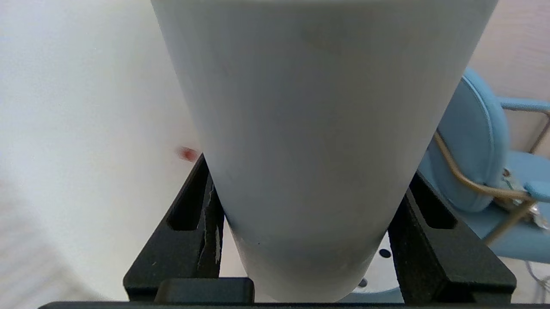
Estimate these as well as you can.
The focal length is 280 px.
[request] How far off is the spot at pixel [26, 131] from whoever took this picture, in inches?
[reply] 5.4 in
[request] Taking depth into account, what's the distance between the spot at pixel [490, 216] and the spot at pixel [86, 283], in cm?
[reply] 83.1 cm
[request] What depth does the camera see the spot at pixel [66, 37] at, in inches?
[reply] 4.4 in
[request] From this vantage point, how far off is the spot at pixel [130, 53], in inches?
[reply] 4.8 in
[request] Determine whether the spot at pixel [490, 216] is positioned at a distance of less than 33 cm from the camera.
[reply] no
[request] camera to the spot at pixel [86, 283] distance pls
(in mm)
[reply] 216 mm
